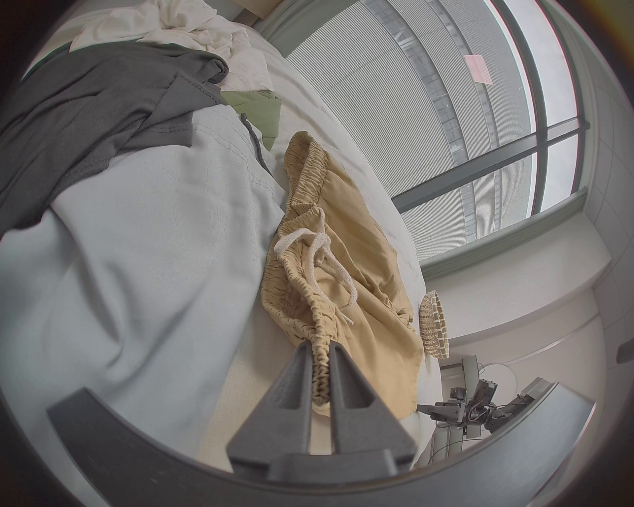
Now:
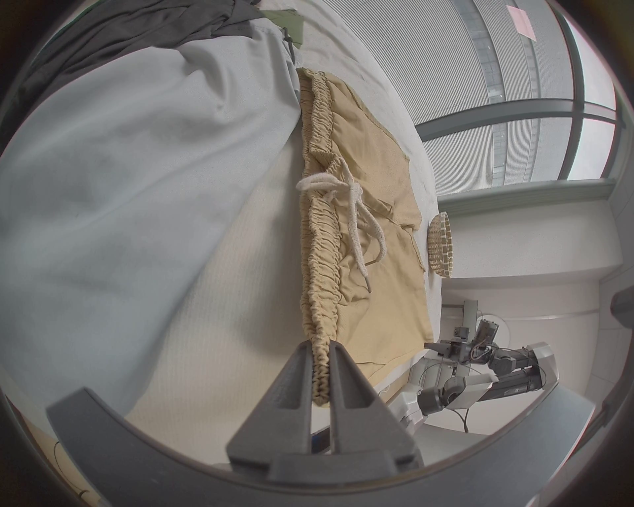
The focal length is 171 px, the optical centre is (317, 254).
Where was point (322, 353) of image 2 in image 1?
on the gripper
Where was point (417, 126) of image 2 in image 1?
[393, 198]
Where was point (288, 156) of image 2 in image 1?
[249, 345]
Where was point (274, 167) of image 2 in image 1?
[231, 373]
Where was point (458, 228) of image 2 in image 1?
[443, 288]
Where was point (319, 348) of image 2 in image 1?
on the gripper
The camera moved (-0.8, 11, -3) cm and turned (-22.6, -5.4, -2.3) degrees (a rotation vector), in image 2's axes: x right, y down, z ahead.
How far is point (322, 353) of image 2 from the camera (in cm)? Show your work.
In image 1: it moves with the camera, so can't triangulate
Estimated depth ≈ 7.4 cm
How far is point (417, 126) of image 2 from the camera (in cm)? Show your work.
In image 1: (393, 198)
Lens distortion: too large to triangulate
Estimated depth ≈ 107.3 cm
